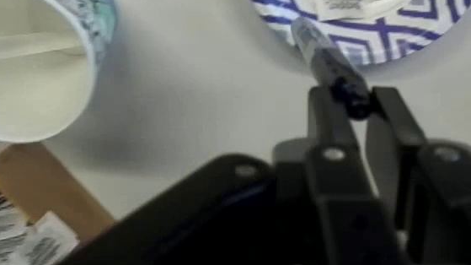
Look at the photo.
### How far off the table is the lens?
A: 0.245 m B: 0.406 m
B

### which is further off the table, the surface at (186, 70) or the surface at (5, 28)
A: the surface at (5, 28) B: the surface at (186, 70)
A

